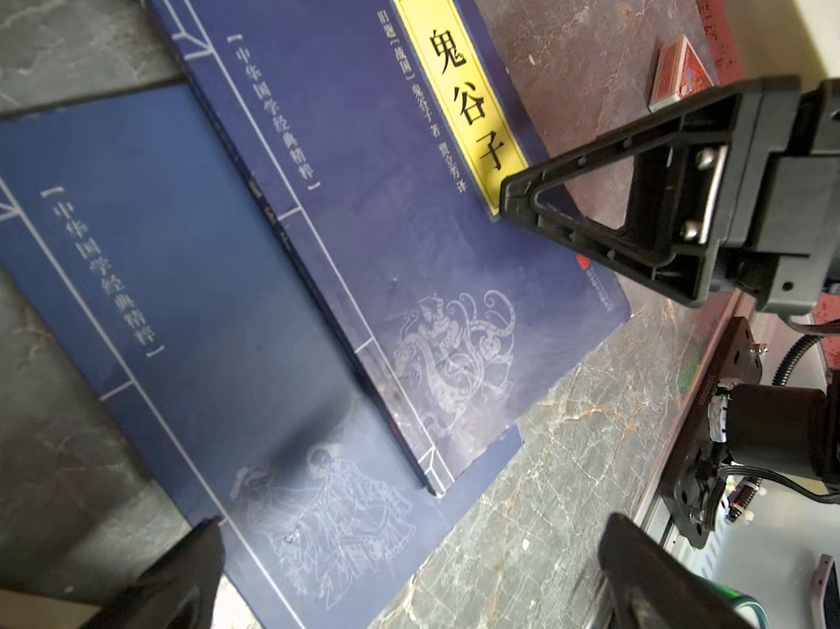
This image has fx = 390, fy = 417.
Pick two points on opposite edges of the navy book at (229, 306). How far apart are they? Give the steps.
Real size ≈ 18.6 cm
Edges: (82, 104), (418, 567)
Size in the image = √((418 - 82)² + (567 - 104)²) = 572 px
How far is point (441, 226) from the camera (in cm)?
16.2
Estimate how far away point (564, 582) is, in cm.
22.4
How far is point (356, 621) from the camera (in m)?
0.144
